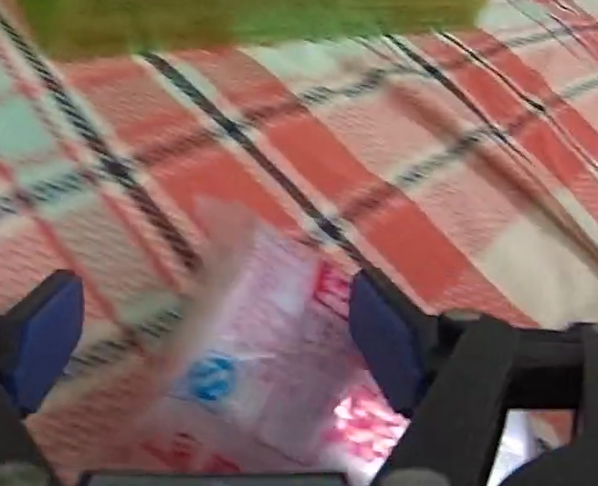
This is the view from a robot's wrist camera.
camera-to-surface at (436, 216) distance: 25.7 centimetres
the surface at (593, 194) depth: 32.1 centimetres
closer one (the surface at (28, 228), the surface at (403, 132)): The surface at (28, 228)
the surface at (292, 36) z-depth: 29.2 centimetres
